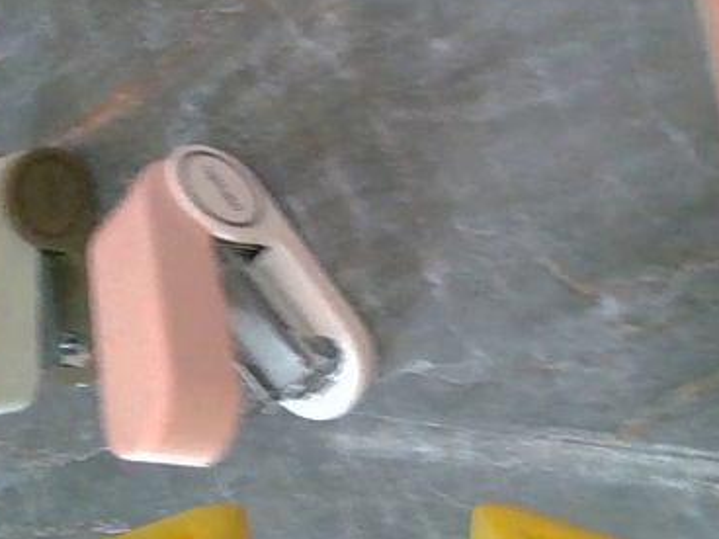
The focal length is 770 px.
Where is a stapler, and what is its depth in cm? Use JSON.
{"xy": [208, 284], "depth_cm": 14.7}
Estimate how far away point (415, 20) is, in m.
0.151
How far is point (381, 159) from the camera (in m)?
0.161
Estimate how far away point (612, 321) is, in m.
0.144
